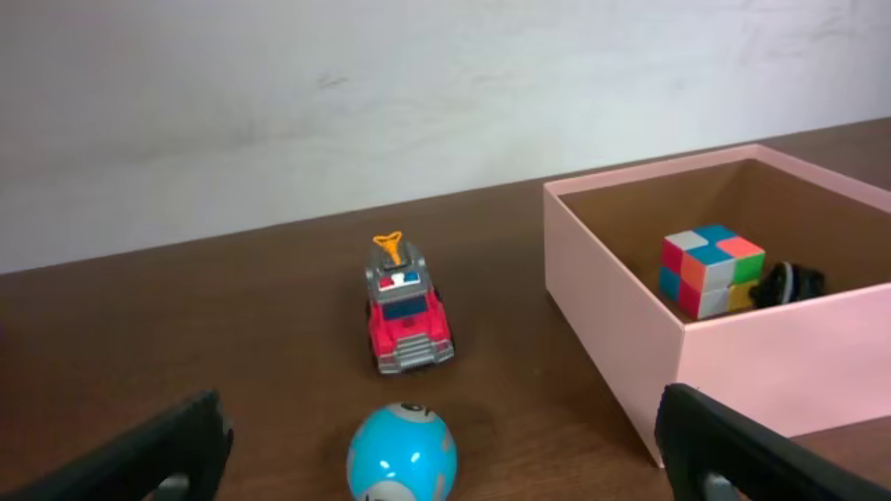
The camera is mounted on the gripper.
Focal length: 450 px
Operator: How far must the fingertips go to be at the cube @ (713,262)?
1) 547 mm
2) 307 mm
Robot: 2)
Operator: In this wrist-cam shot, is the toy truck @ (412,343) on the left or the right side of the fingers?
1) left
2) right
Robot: 1)
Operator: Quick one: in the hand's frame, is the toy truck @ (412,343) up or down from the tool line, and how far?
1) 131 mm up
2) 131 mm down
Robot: 2)
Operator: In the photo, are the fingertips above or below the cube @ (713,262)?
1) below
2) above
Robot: 1)
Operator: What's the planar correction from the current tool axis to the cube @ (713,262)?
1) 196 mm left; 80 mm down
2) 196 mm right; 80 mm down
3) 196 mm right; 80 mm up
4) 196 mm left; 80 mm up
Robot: 2)
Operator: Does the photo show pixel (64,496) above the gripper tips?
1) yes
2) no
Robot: 2)
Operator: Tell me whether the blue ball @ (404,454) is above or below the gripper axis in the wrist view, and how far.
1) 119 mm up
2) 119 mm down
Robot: 2)
